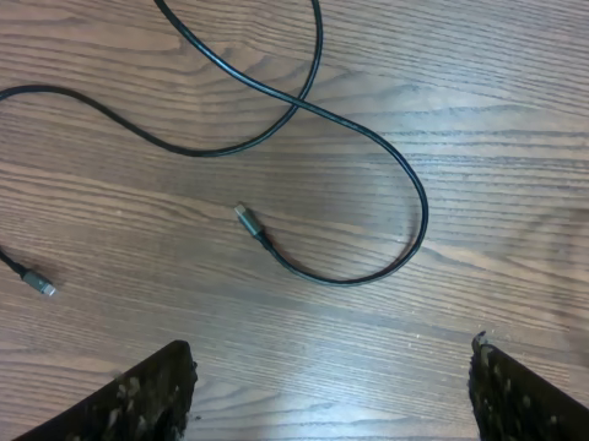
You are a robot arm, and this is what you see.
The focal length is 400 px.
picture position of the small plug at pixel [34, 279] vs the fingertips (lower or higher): higher
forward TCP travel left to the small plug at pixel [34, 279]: 20.9 cm
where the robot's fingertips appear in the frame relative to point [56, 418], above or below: above
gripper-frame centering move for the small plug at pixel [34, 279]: left by 25.6 cm / down by 12.1 cm
